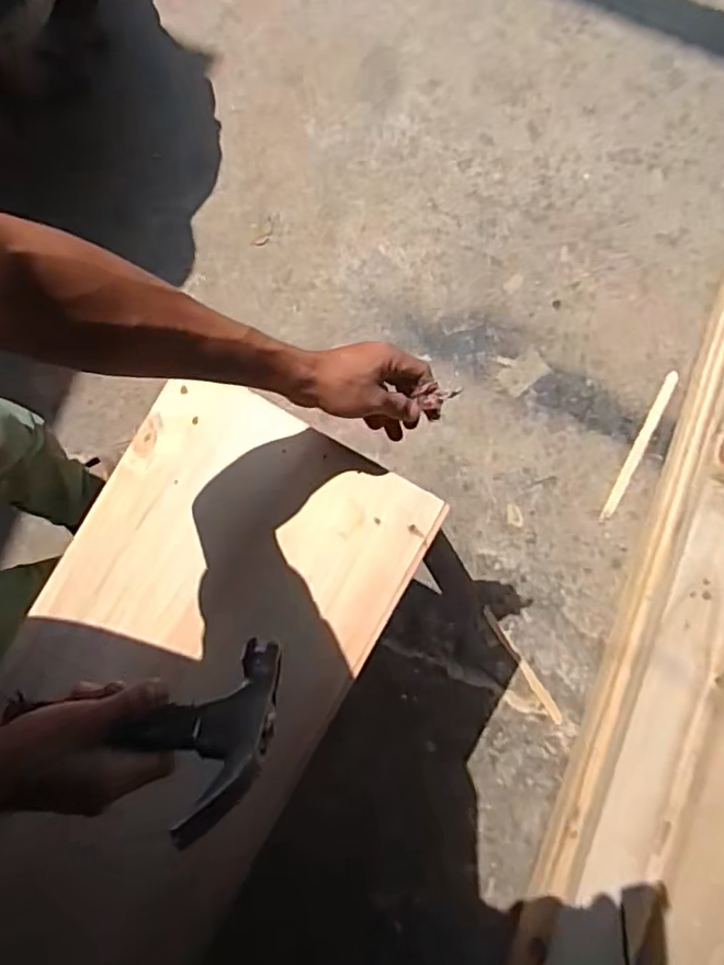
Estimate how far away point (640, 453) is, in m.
1.05
